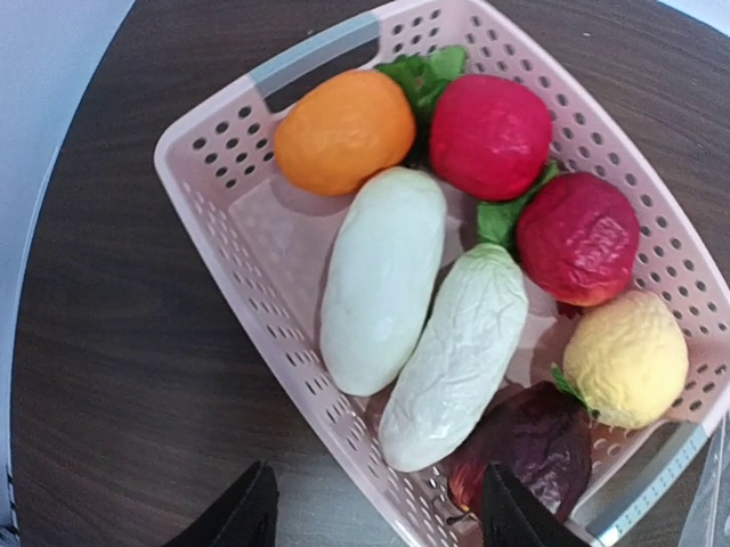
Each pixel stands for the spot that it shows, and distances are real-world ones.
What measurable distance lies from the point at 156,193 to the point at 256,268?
0.12 m

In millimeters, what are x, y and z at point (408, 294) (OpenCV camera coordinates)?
(16, 5, 182)

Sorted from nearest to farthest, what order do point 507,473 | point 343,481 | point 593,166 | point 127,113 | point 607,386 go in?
point 507,473
point 607,386
point 593,166
point 343,481
point 127,113

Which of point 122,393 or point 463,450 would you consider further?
point 122,393

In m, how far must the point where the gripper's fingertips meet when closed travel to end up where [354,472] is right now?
0.05

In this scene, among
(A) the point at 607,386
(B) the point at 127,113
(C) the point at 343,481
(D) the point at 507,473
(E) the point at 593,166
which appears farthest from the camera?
(B) the point at 127,113

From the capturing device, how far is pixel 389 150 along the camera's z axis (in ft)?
0.64

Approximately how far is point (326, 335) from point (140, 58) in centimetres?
33.3

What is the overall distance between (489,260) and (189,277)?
0.19m

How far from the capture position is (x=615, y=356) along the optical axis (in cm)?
16.0

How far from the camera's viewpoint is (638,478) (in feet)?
0.47

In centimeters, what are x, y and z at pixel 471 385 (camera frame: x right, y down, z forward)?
(4.4, 4.6, 16.7)

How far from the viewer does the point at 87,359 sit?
229 millimetres

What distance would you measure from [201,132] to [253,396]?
157mm

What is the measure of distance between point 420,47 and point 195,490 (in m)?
0.33

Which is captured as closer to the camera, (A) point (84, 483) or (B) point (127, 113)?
(A) point (84, 483)

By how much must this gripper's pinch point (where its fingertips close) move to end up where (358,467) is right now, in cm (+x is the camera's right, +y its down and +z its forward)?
(-0.7, 1.8, 4.5)

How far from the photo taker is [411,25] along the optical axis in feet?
0.64

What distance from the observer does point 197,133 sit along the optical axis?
0.17 meters

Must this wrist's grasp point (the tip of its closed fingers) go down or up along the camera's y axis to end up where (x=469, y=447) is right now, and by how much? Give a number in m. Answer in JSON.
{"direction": "down", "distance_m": 0.025}

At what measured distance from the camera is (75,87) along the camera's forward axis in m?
0.28

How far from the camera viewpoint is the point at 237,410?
22.3 cm

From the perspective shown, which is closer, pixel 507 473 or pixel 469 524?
pixel 507 473

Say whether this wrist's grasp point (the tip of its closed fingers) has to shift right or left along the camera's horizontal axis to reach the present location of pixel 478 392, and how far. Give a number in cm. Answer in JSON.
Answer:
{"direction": "right", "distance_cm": 4.7}

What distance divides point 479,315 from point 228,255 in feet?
0.40

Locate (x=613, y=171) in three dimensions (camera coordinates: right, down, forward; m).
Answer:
(0.135, -0.064, 0.182)

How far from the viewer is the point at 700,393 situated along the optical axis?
5.85 inches
